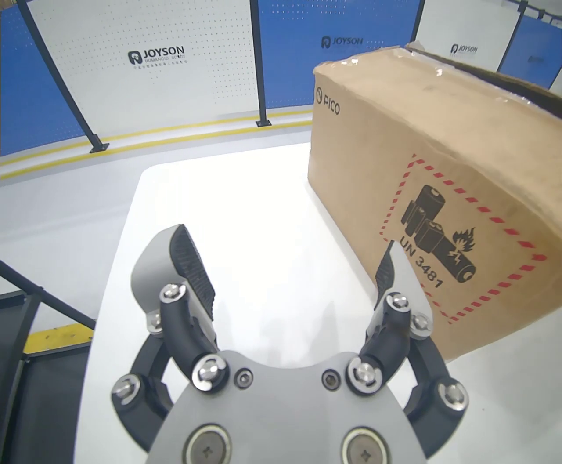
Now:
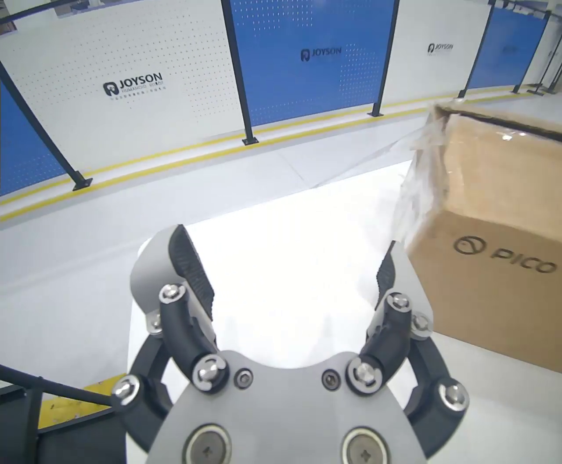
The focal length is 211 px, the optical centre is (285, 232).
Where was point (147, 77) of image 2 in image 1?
[170, 49]
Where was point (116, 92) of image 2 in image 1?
[139, 61]
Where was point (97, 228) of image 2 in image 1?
[109, 188]
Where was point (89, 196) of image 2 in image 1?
[104, 159]
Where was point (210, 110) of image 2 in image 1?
[227, 88]
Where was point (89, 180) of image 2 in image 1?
[106, 144]
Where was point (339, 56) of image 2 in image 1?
[360, 47]
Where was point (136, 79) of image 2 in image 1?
[159, 50]
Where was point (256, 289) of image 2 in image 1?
[232, 205]
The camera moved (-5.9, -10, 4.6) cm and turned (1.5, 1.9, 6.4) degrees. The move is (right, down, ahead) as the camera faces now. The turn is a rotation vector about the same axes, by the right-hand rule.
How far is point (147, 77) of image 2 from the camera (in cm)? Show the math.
In image 1: (170, 49)
Lens distortion: too large to triangulate
Depth by eye ≈ 142.1 cm
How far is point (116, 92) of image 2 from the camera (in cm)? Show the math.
In image 1: (139, 61)
Lens distortion: too large to triangulate
Depth by eye ≈ 140.2 cm
